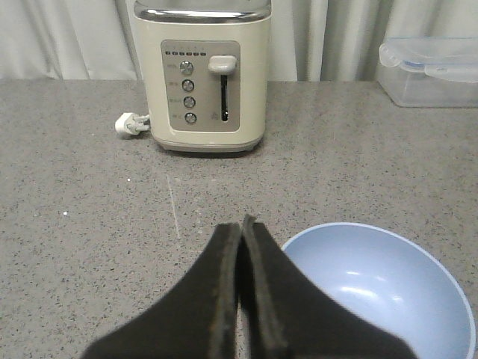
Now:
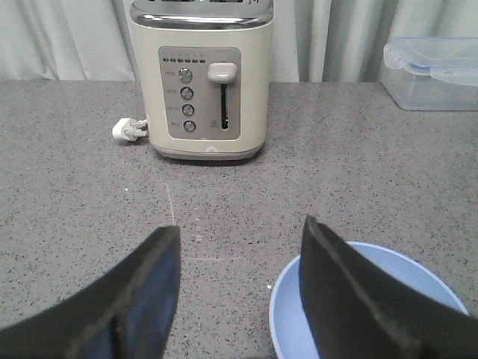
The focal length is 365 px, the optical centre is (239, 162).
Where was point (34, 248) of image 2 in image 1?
[39, 234]
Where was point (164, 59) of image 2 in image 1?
[166, 52]
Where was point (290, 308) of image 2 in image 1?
hidden
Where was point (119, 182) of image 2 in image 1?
[122, 173]
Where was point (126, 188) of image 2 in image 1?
[128, 179]
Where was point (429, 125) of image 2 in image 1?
[424, 120]
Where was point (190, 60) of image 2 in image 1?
[192, 53]
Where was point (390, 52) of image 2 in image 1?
[385, 51]
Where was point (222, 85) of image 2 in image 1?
[222, 78]
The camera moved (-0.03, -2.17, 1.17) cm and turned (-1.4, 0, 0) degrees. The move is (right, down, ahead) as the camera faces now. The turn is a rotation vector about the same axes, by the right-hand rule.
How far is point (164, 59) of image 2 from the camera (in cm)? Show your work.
Same point in image 1: (166, 52)
Lens distortion: small
With the camera's turn undone = (166, 52) rotated by (1.4, 0, 0) degrees = (165, 42)
Disparity in y = 42 - 59 = -17 px
Pixels from centre = 42 - 162 = -120 px
Depth = (focal length · move down - pixels from centre · move ahead) / disparity = (365 · (-2.17) - (-120) · 1.17) / (-17) = (-792.05 - (-140.4)) / (-17) = -651.65 / (-17) = 38.3 cm
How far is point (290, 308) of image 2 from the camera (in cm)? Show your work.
Same point in image 1: hidden, so can't triangulate
Depth by eye ≈ 27.9 cm
